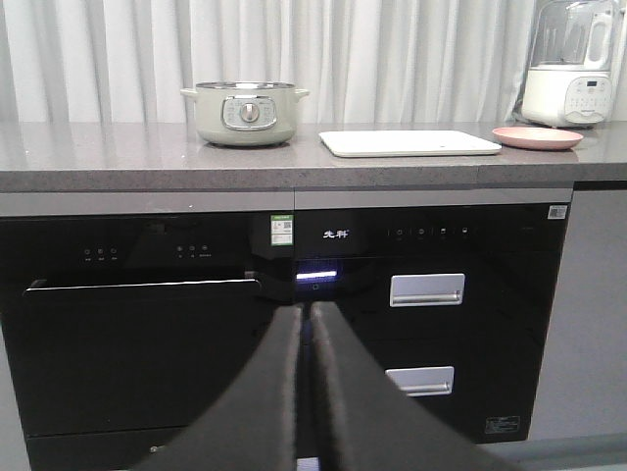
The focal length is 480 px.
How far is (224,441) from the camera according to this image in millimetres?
66

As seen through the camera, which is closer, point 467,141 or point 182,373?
point 182,373

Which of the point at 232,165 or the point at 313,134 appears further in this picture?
the point at 313,134

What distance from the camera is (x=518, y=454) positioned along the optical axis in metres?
1.246

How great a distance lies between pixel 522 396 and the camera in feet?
3.889

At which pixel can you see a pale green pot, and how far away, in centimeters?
(245, 114), 104.8 centimeters

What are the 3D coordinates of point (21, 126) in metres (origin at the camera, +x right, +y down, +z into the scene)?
(-0.799, -0.258, 1.400)

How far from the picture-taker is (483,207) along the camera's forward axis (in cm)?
101.4

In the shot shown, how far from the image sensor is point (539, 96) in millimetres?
1451

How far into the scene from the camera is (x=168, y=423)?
109.4 centimetres

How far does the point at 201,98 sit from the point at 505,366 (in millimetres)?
935

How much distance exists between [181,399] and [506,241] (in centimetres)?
78.4

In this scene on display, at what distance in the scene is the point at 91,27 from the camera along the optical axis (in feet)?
4.697

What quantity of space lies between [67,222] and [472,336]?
2.925 ft

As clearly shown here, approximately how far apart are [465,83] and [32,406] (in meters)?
1.465

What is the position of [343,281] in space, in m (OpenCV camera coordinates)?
(0.089, 0.137, 1.035)

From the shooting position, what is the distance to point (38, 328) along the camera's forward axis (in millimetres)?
982

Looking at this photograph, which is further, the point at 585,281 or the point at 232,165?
the point at 585,281
